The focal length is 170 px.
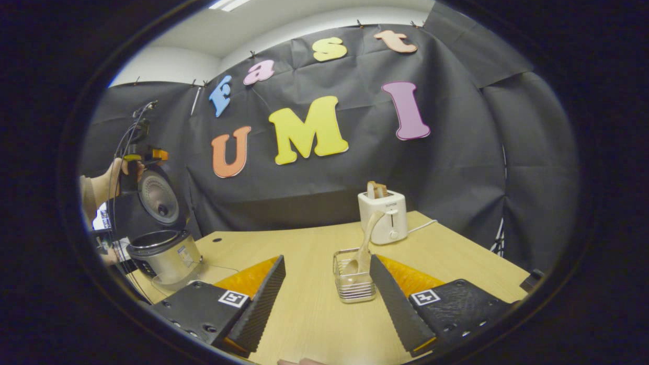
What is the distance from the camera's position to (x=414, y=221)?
0.60 metres

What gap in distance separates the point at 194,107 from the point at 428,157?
1.58 meters

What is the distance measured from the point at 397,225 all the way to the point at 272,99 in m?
0.87

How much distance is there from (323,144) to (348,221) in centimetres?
40.0

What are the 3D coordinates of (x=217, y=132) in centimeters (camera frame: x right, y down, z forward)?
(-66.4, -37.2, 89.8)

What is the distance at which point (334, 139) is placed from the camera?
0.72m

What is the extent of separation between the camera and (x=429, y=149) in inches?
24.48

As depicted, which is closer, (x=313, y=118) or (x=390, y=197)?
(x=390, y=197)

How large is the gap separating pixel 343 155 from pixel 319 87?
1.345 feet

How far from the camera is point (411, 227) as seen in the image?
0.56 meters

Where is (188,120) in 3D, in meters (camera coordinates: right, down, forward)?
(-1.001, -0.552, 0.898)

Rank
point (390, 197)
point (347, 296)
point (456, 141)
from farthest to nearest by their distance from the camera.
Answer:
point (456, 141)
point (390, 197)
point (347, 296)

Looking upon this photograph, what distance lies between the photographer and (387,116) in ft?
2.13

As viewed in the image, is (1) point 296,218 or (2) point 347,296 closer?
(2) point 347,296

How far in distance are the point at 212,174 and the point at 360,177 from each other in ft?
2.80

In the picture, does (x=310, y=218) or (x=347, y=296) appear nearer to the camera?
(x=347, y=296)

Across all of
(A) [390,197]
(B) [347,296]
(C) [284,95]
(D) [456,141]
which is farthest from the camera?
(C) [284,95]

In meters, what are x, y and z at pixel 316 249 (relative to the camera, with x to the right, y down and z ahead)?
(-0.027, 0.249, 0.534)

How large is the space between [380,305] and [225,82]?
4.991 ft

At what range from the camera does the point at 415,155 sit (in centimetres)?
64.6

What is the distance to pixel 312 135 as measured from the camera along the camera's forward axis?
74.5cm

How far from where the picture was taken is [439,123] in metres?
0.59

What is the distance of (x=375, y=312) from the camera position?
20.1 centimetres
